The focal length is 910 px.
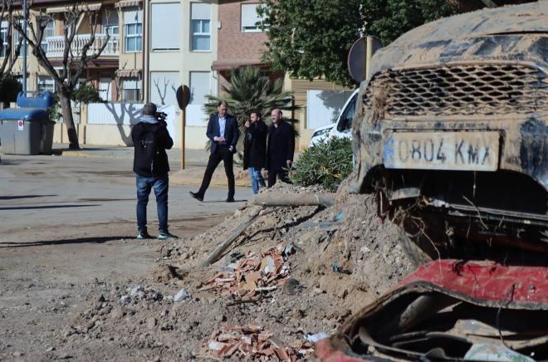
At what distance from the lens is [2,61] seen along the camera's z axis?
2306 inches

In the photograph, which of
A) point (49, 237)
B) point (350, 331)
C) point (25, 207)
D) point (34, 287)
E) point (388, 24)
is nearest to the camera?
point (350, 331)

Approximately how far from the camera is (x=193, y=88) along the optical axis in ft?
146

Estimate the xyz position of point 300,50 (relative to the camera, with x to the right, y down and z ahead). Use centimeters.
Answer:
(91, -440, 3061)

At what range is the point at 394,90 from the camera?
15.3ft

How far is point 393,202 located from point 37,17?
40440 mm

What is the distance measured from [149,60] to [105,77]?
19.9ft

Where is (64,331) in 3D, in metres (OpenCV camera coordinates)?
(-1.55, 1.11, 6.72)

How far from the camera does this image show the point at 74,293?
8.29m

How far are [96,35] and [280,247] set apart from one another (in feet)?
145

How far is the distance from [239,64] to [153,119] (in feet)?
97.1

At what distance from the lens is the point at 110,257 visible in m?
10.2

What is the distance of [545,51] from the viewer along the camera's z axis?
4.11m

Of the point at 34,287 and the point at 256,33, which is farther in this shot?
the point at 256,33

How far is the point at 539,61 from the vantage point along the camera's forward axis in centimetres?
409

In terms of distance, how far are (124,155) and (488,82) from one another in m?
31.2

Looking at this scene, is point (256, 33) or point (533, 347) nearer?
point (533, 347)

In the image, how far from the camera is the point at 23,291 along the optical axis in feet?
27.7

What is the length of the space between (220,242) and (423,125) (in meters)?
5.43

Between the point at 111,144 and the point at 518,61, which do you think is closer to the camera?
the point at 518,61

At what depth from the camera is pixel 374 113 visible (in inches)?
186

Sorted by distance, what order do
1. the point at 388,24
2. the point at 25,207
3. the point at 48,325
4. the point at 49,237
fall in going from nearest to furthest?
the point at 48,325
the point at 49,237
the point at 25,207
the point at 388,24

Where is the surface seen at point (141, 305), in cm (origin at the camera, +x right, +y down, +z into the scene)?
(-104, 97, 711)
